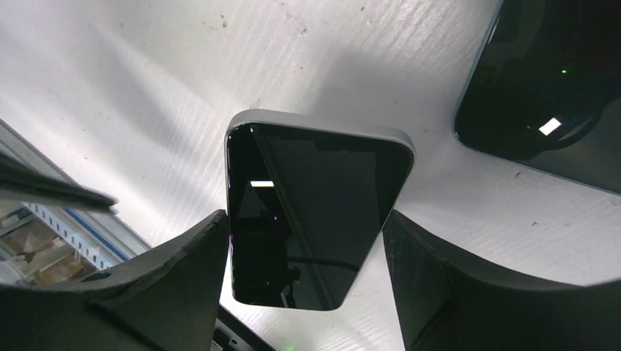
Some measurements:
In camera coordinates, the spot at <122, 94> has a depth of 20.9 cm.
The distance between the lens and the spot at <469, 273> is 7.3 cm.
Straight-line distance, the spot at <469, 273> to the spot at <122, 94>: 22.6 cm.
